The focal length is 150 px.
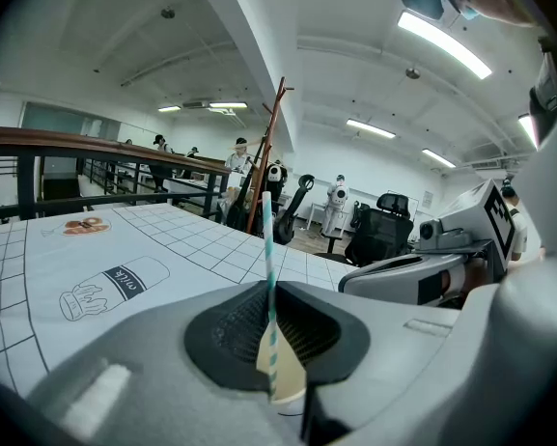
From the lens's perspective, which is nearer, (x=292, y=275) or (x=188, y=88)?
(x=292, y=275)

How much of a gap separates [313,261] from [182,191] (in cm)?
175.6

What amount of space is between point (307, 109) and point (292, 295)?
463.3 cm

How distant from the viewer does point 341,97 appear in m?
2.59

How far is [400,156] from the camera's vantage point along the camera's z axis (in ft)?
12.03

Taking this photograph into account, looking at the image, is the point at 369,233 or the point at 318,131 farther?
the point at 318,131

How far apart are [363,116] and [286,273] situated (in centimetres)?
453.7

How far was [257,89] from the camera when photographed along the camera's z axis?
282.7 centimetres

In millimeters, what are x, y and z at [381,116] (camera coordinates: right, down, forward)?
(2677, -2639, 2735)

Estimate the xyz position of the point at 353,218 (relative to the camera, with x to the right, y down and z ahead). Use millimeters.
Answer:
(2318, -110, 4257)

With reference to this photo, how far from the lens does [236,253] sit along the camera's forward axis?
0.38 meters

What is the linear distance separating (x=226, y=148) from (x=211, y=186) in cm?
389.8

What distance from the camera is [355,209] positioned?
164.23 inches

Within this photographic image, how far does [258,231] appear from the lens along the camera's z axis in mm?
982

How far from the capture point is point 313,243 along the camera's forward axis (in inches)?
118.78

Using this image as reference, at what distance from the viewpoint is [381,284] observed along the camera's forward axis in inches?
3.62

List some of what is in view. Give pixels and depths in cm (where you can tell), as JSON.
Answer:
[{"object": "milk-bottle drawing", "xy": [114, 288]}, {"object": "wood-topped railing", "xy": [103, 145]}, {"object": "bare coat stand", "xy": [267, 141], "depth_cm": 82.9}]

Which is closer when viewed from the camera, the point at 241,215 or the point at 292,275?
the point at 292,275
